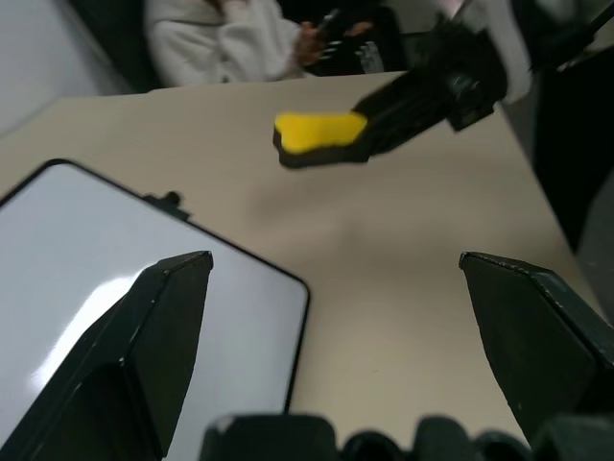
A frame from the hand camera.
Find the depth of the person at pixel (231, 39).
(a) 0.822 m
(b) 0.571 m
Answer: (a)
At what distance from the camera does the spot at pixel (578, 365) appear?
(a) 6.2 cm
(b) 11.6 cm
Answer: (a)
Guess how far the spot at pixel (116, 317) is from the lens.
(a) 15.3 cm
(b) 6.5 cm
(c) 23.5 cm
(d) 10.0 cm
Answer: (b)
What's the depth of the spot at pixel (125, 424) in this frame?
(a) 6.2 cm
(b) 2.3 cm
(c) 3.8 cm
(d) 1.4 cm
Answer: (a)
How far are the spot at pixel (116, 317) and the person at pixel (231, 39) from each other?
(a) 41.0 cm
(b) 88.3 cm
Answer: (b)
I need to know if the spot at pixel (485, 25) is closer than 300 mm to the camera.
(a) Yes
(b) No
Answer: (a)
